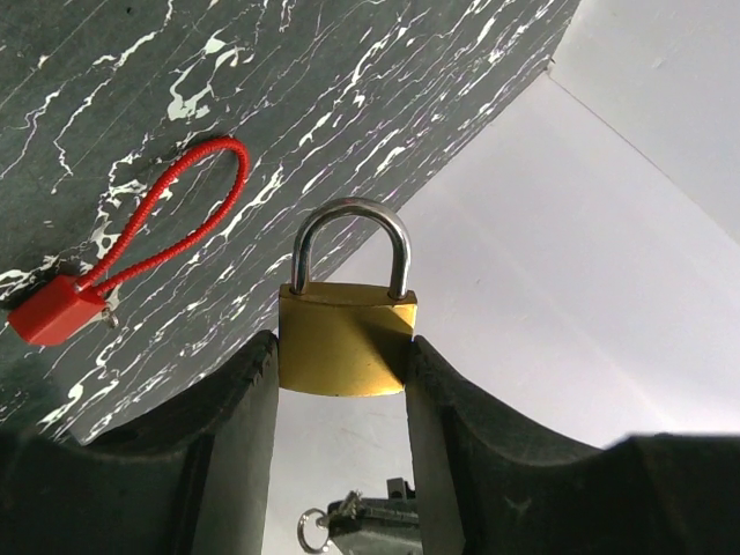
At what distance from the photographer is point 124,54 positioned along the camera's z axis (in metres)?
0.164

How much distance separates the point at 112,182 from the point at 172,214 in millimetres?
58

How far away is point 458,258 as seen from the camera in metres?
0.762

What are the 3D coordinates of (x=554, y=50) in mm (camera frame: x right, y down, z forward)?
(248, -305, 681)

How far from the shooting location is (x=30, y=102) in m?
0.151

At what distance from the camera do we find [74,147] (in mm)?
178

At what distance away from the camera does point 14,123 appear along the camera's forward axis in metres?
0.152

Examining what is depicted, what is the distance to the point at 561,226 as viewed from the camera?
749 mm

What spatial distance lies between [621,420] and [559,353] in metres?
0.128

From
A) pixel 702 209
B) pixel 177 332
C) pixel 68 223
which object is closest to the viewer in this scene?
pixel 68 223

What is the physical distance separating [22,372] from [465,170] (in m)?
0.639

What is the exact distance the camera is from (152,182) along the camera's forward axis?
0.759 feet

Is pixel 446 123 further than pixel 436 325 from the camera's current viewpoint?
No

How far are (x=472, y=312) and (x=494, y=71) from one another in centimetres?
35.3

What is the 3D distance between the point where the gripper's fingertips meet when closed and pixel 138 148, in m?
0.128

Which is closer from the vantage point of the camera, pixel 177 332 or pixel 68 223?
pixel 68 223

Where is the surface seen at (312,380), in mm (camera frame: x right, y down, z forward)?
(-16, 29, 138)

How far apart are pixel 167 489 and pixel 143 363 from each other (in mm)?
411

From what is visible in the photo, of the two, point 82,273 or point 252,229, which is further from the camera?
point 252,229

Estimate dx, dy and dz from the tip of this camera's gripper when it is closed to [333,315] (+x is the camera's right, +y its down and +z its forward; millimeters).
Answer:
(-1, -9, -17)

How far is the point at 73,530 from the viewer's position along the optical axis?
4.1 cm

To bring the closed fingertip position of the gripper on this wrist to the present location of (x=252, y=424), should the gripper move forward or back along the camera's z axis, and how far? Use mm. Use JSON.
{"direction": "back", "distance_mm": 50}

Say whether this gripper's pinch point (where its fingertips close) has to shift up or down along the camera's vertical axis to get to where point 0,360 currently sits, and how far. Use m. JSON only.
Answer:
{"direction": "down", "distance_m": 0.024}

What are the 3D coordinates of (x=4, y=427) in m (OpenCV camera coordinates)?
(-0.240, 0.098, 0.314)

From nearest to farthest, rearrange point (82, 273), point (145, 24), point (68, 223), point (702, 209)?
1. point (145, 24)
2. point (68, 223)
3. point (82, 273)
4. point (702, 209)

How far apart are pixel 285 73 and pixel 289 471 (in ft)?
2.215

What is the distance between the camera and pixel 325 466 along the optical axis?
771mm
